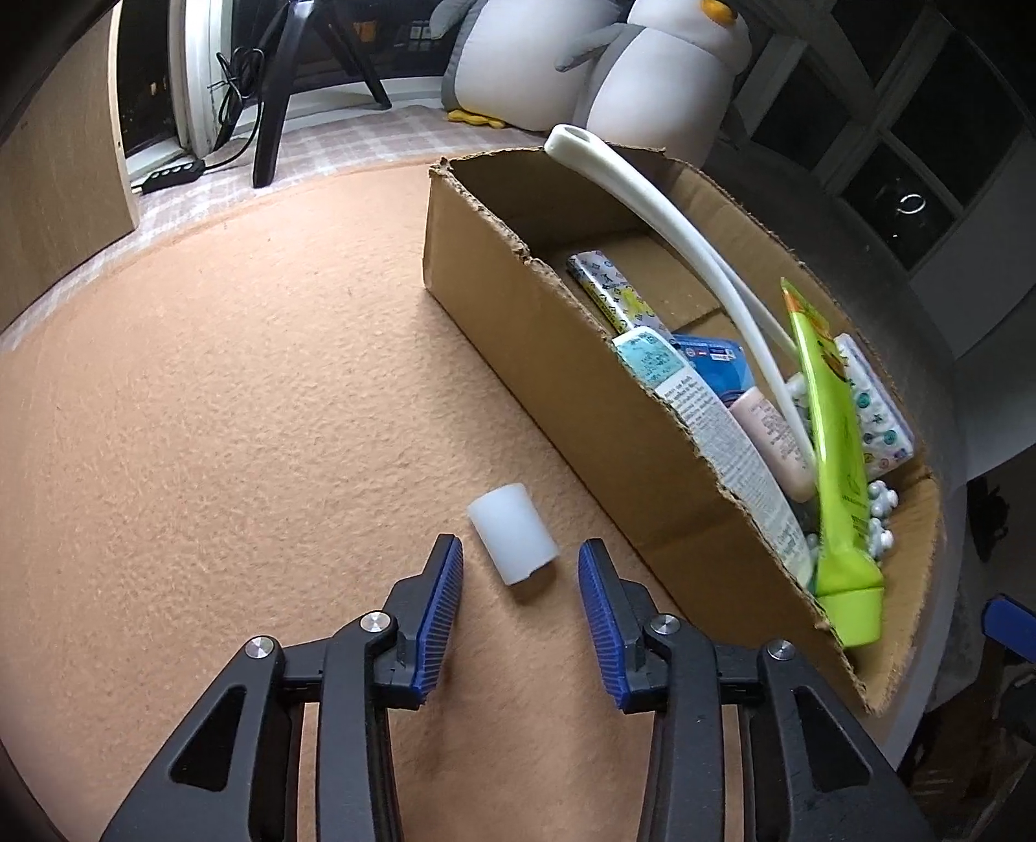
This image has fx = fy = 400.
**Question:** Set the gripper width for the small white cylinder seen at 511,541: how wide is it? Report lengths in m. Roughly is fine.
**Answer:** Roughly 0.02 meters

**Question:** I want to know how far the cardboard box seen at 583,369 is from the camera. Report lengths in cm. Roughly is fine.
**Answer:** Roughly 11 centimeters

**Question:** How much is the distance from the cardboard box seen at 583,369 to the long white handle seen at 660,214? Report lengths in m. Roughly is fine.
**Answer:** Roughly 0.08 meters

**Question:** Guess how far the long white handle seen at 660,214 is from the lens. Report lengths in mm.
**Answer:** Roughly 128 millimeters

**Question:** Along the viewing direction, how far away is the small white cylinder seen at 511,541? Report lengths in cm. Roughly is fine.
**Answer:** Roughly 12 centimeters

